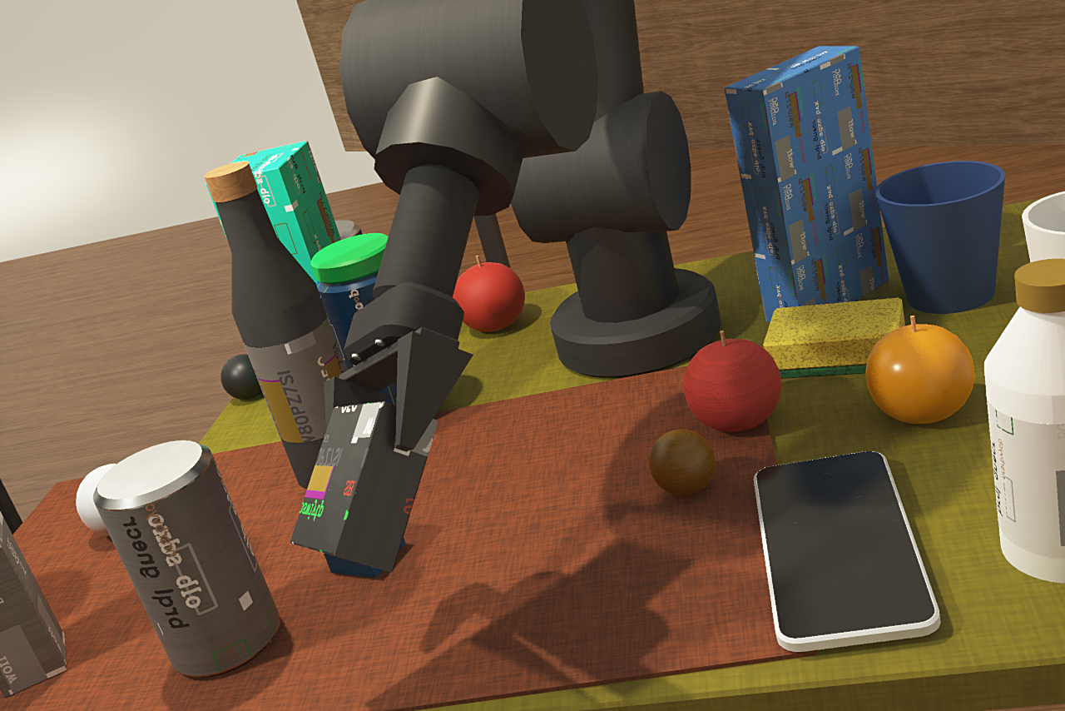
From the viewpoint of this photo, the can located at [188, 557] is 24.2 inches away.
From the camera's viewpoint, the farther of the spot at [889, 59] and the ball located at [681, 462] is the spot at [889, 59].
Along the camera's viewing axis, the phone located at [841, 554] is 23.5 inches out.
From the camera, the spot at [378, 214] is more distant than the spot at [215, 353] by 41.3 inches.
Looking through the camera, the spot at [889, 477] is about 25.5 inches away.
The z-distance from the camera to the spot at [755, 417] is 28.5 inches.
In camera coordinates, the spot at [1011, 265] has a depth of 34.4 inches.
